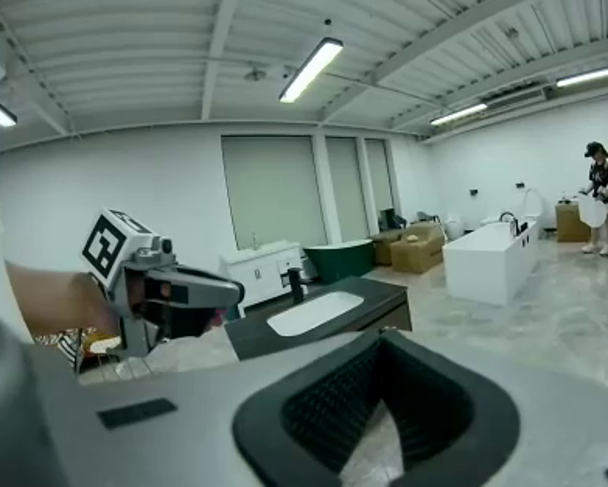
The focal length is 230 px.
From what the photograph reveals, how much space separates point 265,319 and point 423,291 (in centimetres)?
217.8

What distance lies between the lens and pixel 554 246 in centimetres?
241.0

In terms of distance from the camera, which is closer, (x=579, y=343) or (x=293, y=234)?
(x=579, y=343)

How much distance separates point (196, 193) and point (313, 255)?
1940 mm

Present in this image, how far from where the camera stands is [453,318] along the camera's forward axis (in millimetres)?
1886

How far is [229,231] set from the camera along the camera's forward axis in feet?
11.94

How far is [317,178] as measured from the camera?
165.79 inches

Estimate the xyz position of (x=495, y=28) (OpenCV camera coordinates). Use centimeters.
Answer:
(186.4, -232.2, 132.3)

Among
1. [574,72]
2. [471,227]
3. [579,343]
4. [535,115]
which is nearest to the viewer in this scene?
[579,343]

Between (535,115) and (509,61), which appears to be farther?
(535,115)

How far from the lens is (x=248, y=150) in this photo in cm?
375.1

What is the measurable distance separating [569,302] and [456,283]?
3.915ft

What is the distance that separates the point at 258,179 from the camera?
3.86m

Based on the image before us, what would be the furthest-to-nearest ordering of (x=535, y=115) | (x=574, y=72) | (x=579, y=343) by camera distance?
(x=535, y=115)
(x=574, y=72)
(x=579, y=343)

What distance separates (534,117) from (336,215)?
14.644 feet

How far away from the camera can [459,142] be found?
14.378 ft

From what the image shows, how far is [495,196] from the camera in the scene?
3.93 m

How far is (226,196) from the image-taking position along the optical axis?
11.776 feet

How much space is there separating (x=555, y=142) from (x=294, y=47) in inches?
188.11

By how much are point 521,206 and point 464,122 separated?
2.29 metres

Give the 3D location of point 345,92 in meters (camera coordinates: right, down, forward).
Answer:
(0.518, -2.256, 3.085)

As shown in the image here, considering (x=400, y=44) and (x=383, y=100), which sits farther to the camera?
(x=383, y=100)

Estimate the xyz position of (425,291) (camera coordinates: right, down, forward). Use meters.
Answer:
(1.445, 0.631, 2.612)
